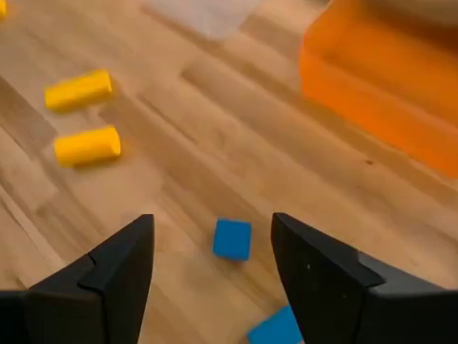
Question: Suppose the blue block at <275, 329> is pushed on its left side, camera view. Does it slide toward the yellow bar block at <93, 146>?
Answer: No

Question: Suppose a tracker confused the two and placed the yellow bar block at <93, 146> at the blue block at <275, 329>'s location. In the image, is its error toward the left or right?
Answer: Right

